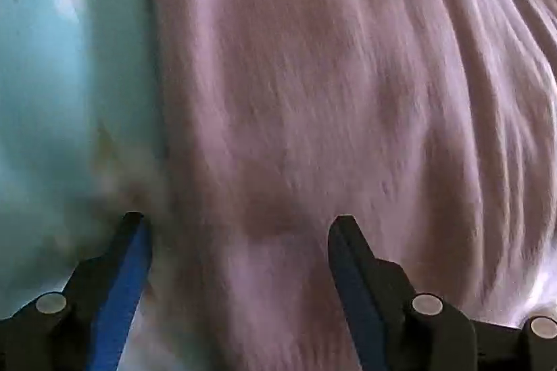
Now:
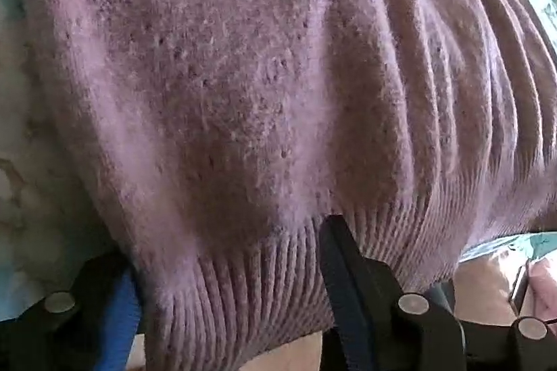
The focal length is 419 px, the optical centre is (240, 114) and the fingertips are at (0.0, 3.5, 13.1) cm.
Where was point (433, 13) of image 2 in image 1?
[512, 109]
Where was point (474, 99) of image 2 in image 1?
[542, 186]
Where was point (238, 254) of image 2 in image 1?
[331, 331]
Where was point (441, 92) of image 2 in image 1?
[513, 181]
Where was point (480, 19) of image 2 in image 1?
[552, 98]
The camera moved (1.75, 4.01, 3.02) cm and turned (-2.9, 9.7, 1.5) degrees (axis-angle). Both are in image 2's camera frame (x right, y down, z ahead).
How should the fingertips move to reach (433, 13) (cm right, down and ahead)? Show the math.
In image 1: (512, 109)
Lens distortion: too large to triangulate
Estimated depth: about 21.4 cm
Right of the camera: about 10.9 cm
Down from the camera: about -5.7 cm
From the fingertips = (right, down, depth) - fingertips = (10.9, -5.7, 21.4) - (0.0, 3.5, 13.1) = (10.9, -9.2, 8.3) cm
If I closed now, would that point be between the fingertips? no
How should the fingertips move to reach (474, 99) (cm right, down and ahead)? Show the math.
In image 1: (542, 186)
Lens distortion: too large to triangulate
Estimated depth: about 20.8 cm
Right of the camera: about 13.1 cm
Down from the camera: about -0.8 cm
From the fingertips = (right, down, depth) - fingertips = (13.1, -0.8, 20.8) - (0.0, 3.5, 13.1) = (13.1, -4.3, 7.7) cm
If I closed now, would that point be between the fingertips? no
